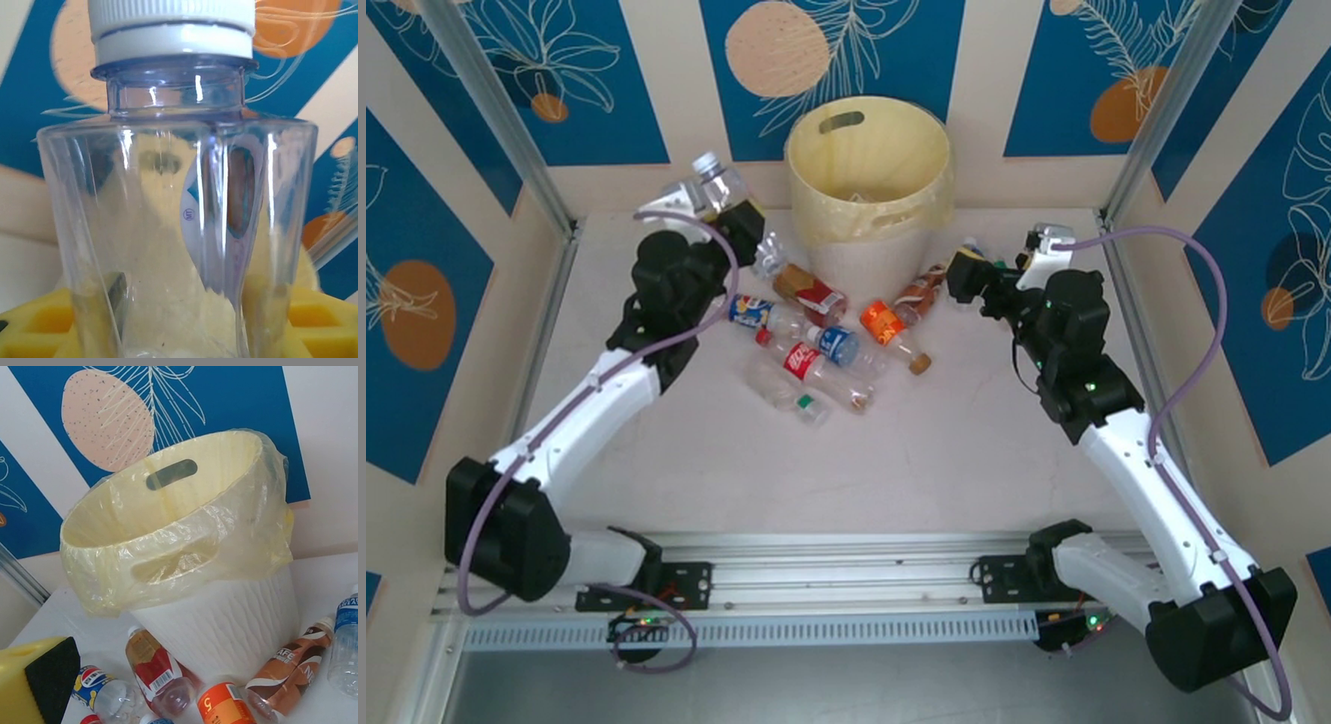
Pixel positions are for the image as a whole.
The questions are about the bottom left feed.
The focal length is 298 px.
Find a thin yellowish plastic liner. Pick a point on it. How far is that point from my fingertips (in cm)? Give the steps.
Where the fingertips would meet: at (223, 653), depth: about 9.4 cm
Thin yellowish plastic liner: at (206, 539), depth: about 26.5 cm
Ahead = object depth - fingertip depth = 26.5 - 9.4 = 17.1 cm
Right of the fingertips: about -1.3 cm
Down from the fingertips: about -4.1 cm
Distance = sqrt(ahead^2 + right^2 + down^2) = sqrt(17.1^2 + (-1.3)^2 + (-4.1)^2) = 17.6 cm
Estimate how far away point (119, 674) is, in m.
0.54
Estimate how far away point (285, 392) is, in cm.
42.4
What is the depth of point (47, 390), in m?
0.49
